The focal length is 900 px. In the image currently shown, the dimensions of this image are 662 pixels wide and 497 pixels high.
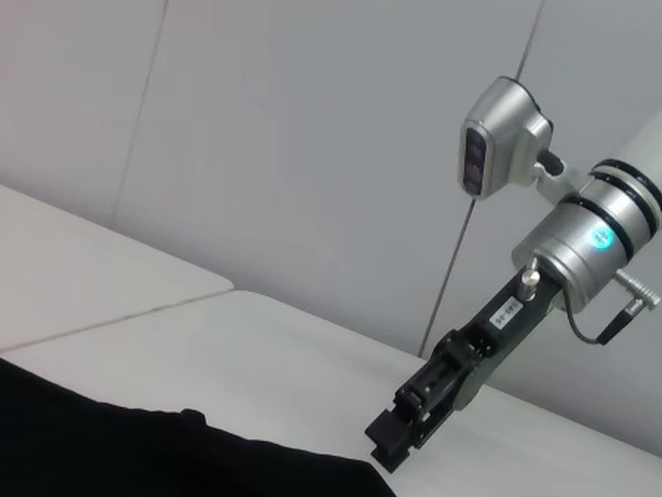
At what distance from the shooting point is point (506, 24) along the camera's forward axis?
86.1 centimetres

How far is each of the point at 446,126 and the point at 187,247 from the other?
311mm

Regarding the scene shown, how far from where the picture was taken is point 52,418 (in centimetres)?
52.2

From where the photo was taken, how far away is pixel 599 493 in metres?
0.696

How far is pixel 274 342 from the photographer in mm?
800

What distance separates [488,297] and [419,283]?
7.2cm

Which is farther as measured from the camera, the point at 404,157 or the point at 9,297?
the point at 404,157

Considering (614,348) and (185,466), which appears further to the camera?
(614,348)

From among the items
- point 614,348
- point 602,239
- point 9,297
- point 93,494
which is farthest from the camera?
point 614,348

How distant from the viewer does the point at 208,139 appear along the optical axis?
3.170ft

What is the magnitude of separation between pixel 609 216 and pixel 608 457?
313mm

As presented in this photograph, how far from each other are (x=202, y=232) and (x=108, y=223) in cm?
11.3

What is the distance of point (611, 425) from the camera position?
0.875 meters

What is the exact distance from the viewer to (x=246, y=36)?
0.938 m

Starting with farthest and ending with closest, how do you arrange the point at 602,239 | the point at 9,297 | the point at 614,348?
the point at 614,348 > the point at 9,297 > the point at 602,239

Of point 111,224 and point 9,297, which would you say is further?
point 111,224

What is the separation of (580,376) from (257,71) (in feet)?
1.478

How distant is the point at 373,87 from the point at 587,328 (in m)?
0.319

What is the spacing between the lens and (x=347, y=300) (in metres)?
0.940

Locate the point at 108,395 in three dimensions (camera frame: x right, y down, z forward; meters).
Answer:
(-0.145, 0.096, 0.587)

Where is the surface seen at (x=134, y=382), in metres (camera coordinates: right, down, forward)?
(-0.135, 0.093, 0.619)

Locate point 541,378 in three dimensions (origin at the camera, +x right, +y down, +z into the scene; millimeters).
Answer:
(211, 130, 890)

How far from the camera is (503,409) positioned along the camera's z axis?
0.823 meters
